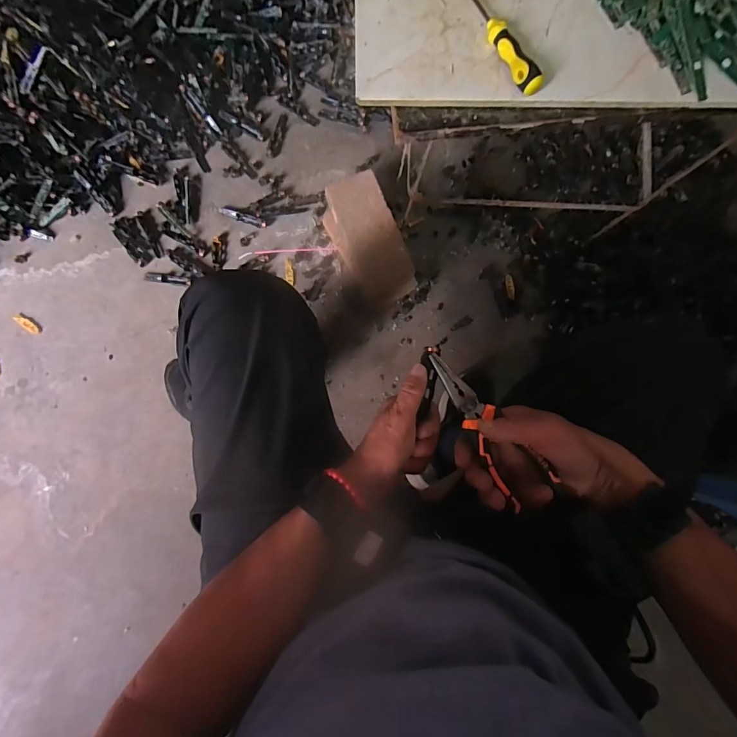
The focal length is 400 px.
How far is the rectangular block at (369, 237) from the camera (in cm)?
79.4
